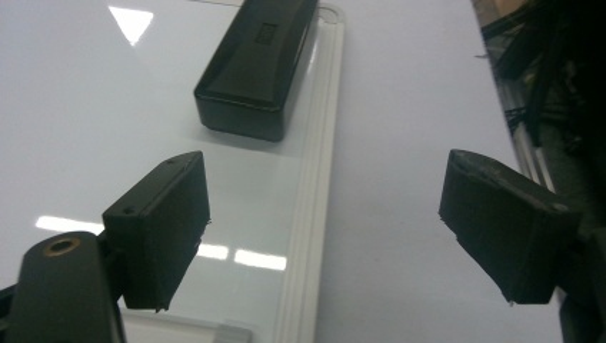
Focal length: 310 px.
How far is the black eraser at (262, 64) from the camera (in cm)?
19.0
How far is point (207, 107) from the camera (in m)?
0.176
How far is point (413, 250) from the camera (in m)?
0.166
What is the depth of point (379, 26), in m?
0.275
